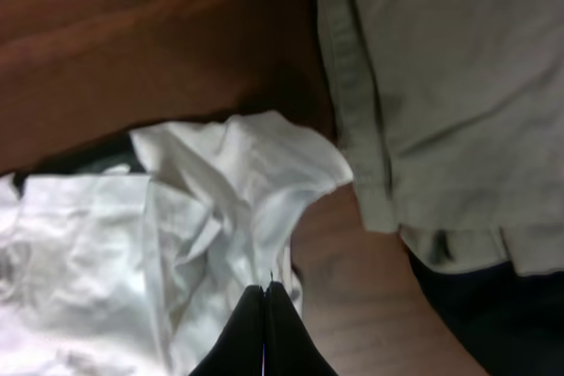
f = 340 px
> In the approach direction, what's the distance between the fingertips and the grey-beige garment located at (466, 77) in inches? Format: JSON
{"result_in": 3.8}
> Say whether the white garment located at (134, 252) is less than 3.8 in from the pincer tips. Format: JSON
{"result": false}
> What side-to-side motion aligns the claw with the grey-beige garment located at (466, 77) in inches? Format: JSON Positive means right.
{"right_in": 3.8}
